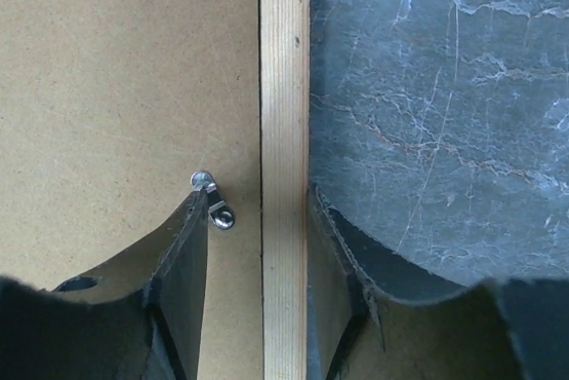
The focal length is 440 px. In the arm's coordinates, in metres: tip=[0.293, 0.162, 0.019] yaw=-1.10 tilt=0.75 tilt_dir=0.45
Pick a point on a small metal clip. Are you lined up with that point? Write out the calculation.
Small metal clip: at (221, 214)
Going straight down, the gripper lands at: (258, 195)
Gap right in the picture: about -0.013 m
Gap up in the picture: about -0.009 m
Picture right, in the arm's axes = (cos(yaw), sin(yaw)) = (cos(-1.10), sin(-1.10)) = (0.454, -0.891)
Picture up, in the arm's axes = (-sin(yaw), cos(yaw)) = (0.891, 0.454)
Move = gap right * picture right + gap up * picture up = -0.013 * (0.454, -0.891) + (-0.009) * (0.891, 0.454) = (-0.014, 0.007) m
New position = tip + move = (0.293, 0.162) + (-0.014, 0.007) = (0.279, 0.169) m
Distance to move = sqrt((-0.014)^2 + 0.007^2) = 0.016 m
Lined up (within 0.02 m)? 0.016 < 0.02, so yes
